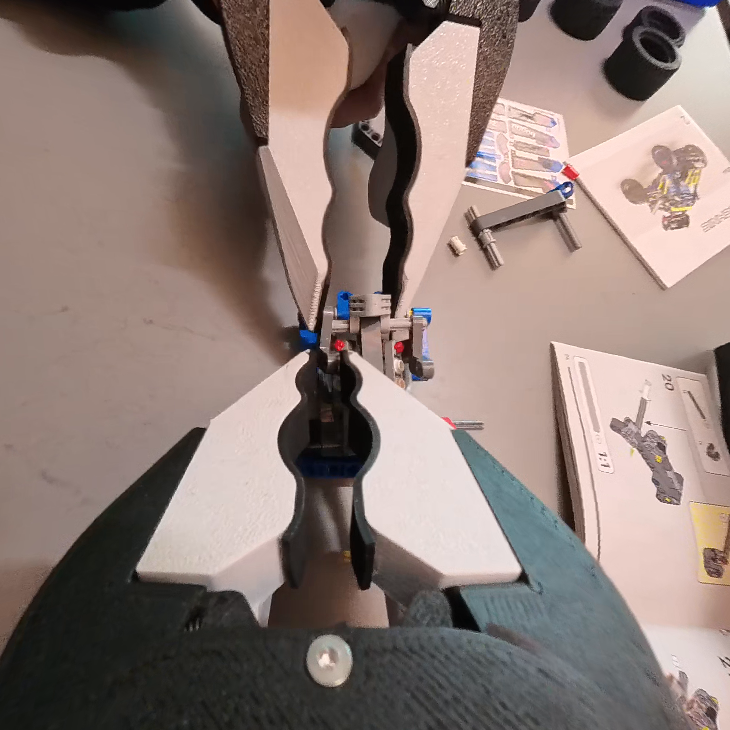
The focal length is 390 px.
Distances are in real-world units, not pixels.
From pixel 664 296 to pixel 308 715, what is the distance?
11.97 inches

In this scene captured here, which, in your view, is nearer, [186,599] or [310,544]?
[186,599]

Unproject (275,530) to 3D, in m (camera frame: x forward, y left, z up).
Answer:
(0.067, 0.017, -0.030)

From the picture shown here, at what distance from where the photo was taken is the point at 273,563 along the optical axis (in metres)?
0.065

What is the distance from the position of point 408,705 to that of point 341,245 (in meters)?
0.194

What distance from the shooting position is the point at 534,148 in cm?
27.7

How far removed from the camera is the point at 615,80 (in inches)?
12.74

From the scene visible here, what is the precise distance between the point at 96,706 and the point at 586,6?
0.445 meters

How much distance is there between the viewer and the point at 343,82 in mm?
131

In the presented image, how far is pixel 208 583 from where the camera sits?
0.190 ft

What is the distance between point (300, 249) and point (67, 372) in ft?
0.354

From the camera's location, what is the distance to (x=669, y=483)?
208 millimetres

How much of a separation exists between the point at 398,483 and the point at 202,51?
267 millimetres

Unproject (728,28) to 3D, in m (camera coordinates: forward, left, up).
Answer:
(0.418, -0.329, 0.305)

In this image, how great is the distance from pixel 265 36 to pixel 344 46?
0.080 ft

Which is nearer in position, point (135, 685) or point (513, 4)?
point (135, 685)

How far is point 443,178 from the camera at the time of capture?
149mm

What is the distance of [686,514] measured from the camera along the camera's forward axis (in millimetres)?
202

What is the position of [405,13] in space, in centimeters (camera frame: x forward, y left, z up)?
(14.0, -1.2, 11.6)

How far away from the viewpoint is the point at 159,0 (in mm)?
211

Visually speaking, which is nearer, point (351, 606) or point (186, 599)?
point (186, 599)
